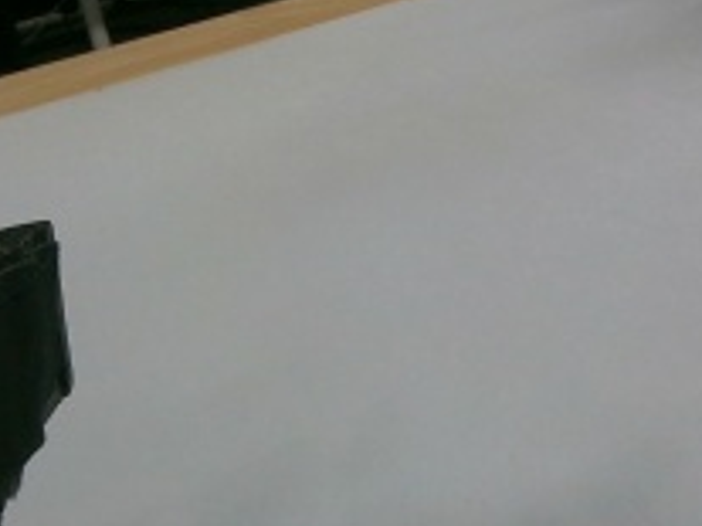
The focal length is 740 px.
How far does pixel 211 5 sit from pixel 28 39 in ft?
1.598

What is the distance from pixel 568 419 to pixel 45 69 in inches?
14.82

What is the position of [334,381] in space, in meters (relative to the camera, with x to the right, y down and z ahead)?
(-0.005, 0.037, 0.234)

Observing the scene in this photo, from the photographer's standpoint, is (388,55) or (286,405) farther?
(388,55)

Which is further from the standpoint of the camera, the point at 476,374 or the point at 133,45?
the point at 133,45

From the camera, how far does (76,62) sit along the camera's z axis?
461 millimetres

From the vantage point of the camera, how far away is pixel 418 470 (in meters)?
0.209

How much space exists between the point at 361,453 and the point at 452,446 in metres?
0.026

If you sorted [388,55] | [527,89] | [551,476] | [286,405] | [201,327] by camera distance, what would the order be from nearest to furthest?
[551,476] < [286,405] < [201,327] < [527,89] < [388,55]

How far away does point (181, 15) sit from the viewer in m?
1.976

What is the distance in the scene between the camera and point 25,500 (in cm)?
21.0

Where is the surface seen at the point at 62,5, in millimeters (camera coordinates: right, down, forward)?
(-727, -651, 1832)

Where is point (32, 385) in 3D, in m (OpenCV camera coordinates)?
(-0.035, 0.013, 0.081)

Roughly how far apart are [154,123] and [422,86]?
0.135 m

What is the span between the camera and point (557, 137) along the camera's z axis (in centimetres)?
32.9

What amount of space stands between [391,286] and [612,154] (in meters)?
0.124

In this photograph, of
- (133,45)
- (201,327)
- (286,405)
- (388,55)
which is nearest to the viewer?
(286,405)

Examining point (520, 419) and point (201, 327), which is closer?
point (520, 419)

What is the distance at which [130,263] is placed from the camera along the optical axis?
0.929 feet

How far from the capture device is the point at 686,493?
0.197m

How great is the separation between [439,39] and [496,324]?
22.0 cm

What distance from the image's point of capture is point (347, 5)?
0.506m

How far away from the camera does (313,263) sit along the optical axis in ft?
0.906
